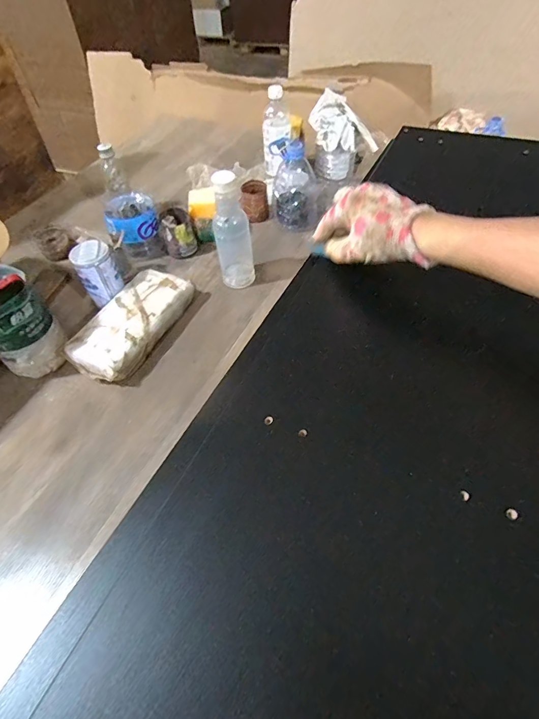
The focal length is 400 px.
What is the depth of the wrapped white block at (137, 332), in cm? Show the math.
Opposite edges: (84, 374), (181, 278)
True span: about 23.9 cm
Span in the image = sqrt((181 - 84)^2 + (374 - 278)^2) = 136 px
Distance from the camera = focal length * true span / span in the image = 400 * 23.9 / 136 = 70.3 cm
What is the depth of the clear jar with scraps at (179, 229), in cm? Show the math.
Opposite edges: (169, 207), (186, 258)
True span: about 11.4 cm
Span in the image = sqrt((186 - 169)^2 + (258 - 207)^2) = 54 px
Distance from the camera = focal length * true span / span in the image = 400 * 11.4 / 54 = 84.4 cm
